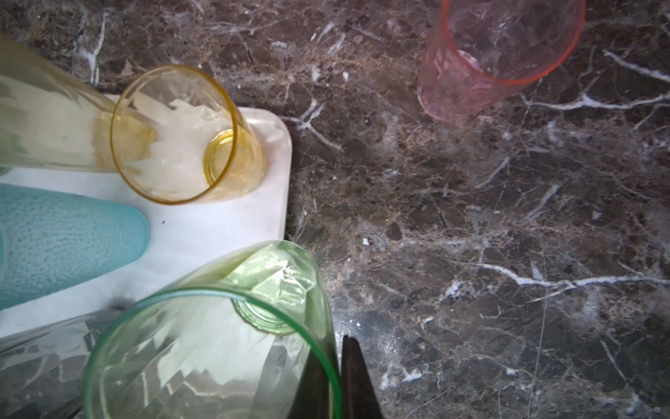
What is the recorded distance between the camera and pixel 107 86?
0.818ft

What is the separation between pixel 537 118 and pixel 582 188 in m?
0.077

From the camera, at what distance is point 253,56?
24.2cm

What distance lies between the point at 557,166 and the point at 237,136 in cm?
29.1

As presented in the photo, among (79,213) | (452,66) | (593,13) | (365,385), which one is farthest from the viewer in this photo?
(593,13)

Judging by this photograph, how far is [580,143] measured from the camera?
0.228 meters

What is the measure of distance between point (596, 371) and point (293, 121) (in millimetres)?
377

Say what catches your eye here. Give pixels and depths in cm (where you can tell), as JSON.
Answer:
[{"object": "dark marble table", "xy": [471, 235], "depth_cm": 23.4}, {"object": "pink glass", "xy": [500, 54]}]

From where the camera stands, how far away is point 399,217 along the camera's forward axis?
23.7cm

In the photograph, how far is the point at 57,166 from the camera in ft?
0.586

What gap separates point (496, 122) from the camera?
232mm

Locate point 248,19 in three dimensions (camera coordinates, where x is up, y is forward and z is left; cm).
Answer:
(18.9, 24.2, 8.6)

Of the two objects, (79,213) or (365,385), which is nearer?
(365,385)

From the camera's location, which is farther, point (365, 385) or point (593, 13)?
point (593, 13)

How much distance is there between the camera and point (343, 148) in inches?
9.40

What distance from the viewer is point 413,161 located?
9.28 inches

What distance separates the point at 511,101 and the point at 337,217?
0.664 feet

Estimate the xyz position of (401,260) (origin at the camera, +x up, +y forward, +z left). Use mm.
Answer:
(-41, 237, -70)
